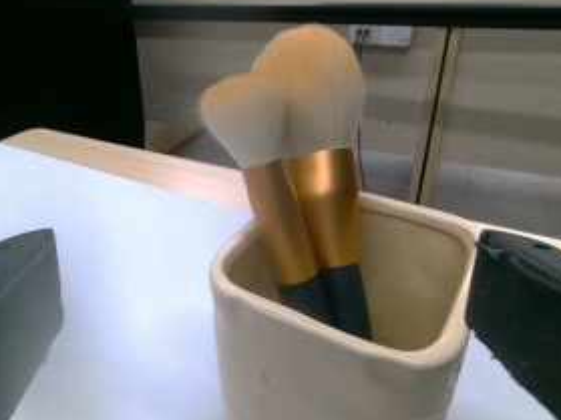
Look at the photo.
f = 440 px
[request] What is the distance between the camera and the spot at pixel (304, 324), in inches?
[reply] 5.0
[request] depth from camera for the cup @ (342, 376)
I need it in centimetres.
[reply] 12.9
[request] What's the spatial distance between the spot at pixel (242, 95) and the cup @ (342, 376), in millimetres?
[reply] 96
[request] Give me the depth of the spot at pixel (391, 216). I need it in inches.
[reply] 7.3
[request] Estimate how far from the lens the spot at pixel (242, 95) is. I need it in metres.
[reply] 0.150
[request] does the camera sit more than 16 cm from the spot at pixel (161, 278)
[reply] yes
